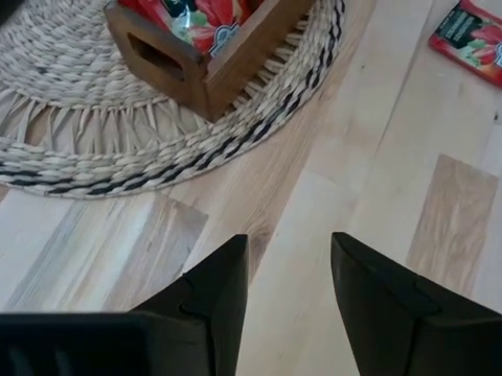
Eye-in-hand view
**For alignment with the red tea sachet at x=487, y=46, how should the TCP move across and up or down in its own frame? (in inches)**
right 6.9 in; up 2.9 in

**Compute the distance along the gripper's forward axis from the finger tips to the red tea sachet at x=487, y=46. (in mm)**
roughly 204 mm

